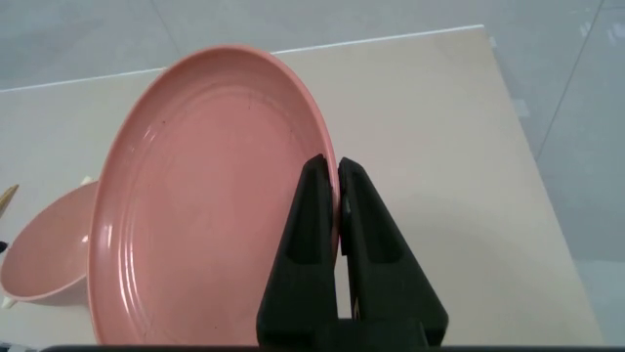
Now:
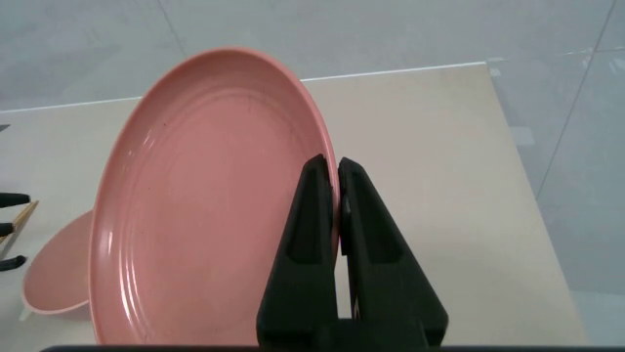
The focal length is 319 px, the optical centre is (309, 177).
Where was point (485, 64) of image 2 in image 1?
[483, 27]
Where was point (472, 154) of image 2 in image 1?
[470, 123]
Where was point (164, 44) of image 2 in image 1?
[143, 15]
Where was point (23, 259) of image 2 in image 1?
[5, 245]
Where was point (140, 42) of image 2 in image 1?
[117, 14]
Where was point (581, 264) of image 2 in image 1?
[574, 234]
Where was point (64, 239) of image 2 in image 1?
[43, 222]
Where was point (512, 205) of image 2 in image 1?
[512, 174]
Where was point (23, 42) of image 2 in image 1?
out of view
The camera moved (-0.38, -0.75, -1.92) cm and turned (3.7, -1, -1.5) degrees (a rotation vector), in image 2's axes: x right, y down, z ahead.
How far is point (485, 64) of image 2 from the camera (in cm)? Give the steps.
Same point in image 1: (483, 27)
Lens distortion: small
Without the rotation = (483, 27) rotated by (-3.7, 1, 1.5) degrees = (489, 55)
Disparity in y = 55 − 64 = -9 px, too small to triangulate
Estimated depth ≈ 56.7 cm
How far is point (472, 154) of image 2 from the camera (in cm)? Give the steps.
Same point in image 1: (470, 123)
Lens distortion: small
Without the rotation = (470, 123) rotated by (-3.7, 1, 1.5) degrees = (477, 148)
Disparity in y = 148 − 154 = -6 px, too small to triangulate
Estimated depth ≈ 41.5 cm
